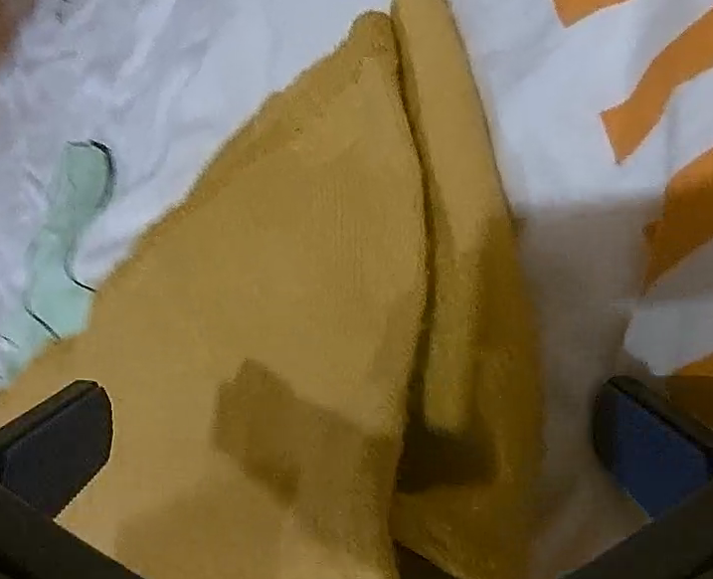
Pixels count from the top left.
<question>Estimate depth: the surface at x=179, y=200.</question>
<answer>27.2 centimeters.</answer>
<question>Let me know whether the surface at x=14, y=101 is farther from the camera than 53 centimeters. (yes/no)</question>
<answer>Yes.</answer>
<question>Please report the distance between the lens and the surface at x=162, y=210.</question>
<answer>28.0 centimeters.</answer>
